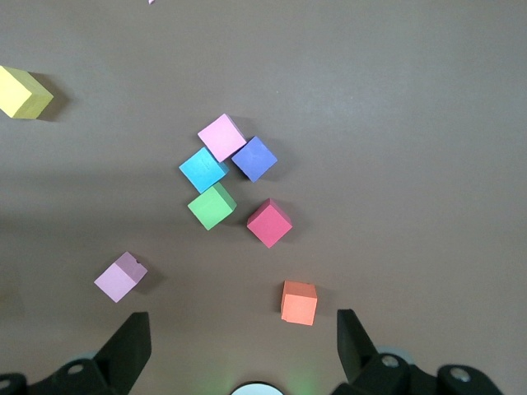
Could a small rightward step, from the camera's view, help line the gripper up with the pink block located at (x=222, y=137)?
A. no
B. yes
A.
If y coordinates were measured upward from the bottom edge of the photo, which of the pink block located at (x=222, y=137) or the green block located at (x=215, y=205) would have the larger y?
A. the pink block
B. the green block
A.
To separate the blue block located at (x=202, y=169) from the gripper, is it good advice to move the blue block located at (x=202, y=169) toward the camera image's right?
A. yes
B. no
B.
